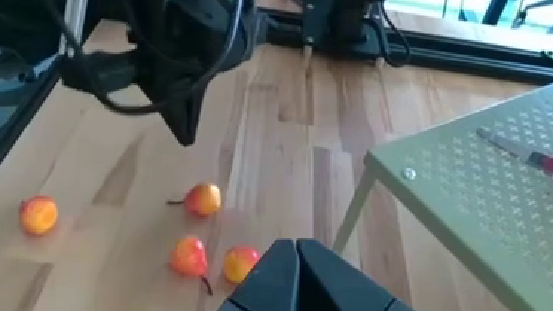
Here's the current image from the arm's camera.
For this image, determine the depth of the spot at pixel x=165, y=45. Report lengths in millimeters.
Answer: 364
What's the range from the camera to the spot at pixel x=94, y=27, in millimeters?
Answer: 684
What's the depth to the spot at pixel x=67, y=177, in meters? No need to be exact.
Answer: 0.47
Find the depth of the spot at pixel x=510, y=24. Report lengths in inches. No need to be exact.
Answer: 116
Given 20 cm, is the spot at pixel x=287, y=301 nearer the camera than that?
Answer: yes
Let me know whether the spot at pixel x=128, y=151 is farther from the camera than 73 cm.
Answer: no
